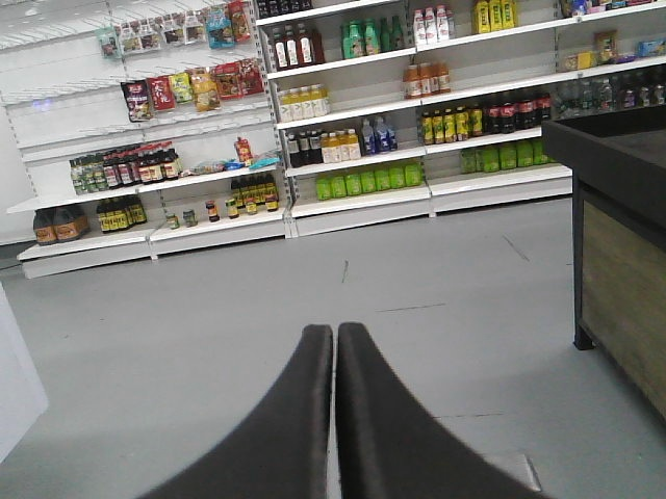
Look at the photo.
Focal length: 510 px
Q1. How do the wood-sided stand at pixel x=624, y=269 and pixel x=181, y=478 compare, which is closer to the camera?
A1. pixel x=181, y=478

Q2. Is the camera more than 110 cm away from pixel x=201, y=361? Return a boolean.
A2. True

